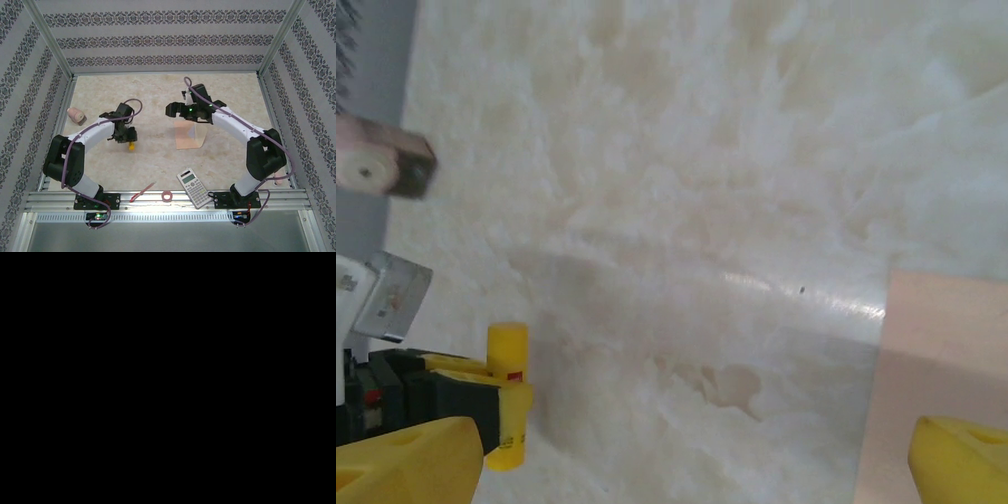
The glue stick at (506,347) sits 22 centimetres from the gripper's fingertips.
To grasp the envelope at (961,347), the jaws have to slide right.
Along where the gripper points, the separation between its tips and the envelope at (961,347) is 8 centimetres.
